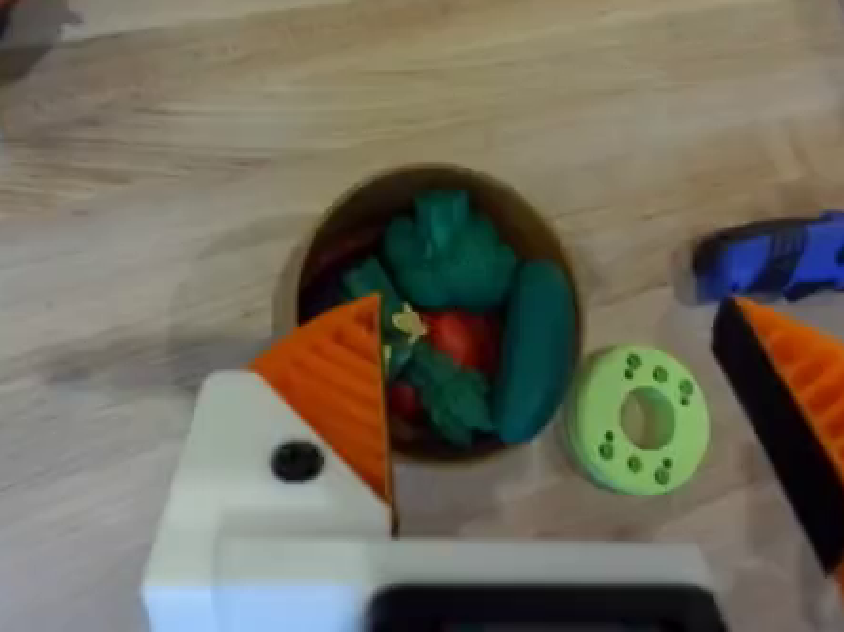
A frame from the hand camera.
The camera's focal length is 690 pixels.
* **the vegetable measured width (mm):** 34
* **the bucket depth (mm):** 319
